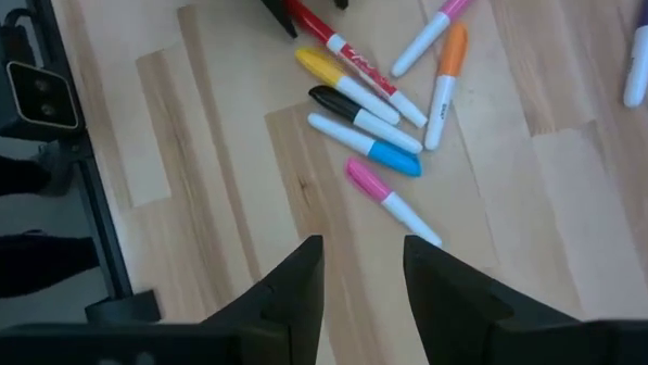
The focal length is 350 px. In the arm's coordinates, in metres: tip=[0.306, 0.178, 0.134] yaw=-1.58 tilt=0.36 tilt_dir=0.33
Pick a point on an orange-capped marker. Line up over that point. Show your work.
Orange-capped marker: at (457, 39)
Where the gripper would land: (370, 208)
Offset right in the picture ~ 0.059 m
Offset up in the picture ~ 0.117 m
Picture right, in the arm's axes = (cos(yaw), sin(yaw)) = (cos(-1.58), sin(-1.58)) = (-0.009, -1.000)
Picture up, in the arm's axes = (-sin(yaw), cos(yaw)) = (1.000, -0.009)
Move = offset right * picture right + offset up * picture up = 0.059 * (-0.009, -1.000) + 0.117 * (1.000, -0.009) = (0.116, -0.060) m
New position = tip + move = (0.306, 0.178) + (0.116, -0.060) = (0.422, 0.118) m
Distance to move = sqrt(0.116**2 + (-0.060)**2) = 0.131 m
Lined up before moving (within 0.02 m)? 0.131 >= 0.02, so no
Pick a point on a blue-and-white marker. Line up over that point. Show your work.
Blue-and-white marker: at (646, 42)
Where the gripper would land: (370, 208)
Offset right in the picture ~ 0.178 m
Offset up in the picture ~ 0.109 m
Picture right, in the arm's axes = (cos(yaw), sin(yaw)) = (cos(-1.58), sin(-1.58)) = (-0.009, -1.000)
Picture up, in the arm's axes = (-sin(yaw), cos(yaw)) = (1.000, -0.009)
Move = offset right * picture right + offset up * picture up = 0.178 * (-0.009, -1.000) + 0.109 * (1.000, -0.009) = (0.107, -0.179) m
New position = tip + move = (0.306, 0.178) + (0.107, -0.179) = (0.413, -0.001) m
Distance to move = sqrt(0.107**2 + (-0.179)**2) = 0.209 m
Lined up before moving (within 0.02 m)? 0.209 >= 0.02, so no
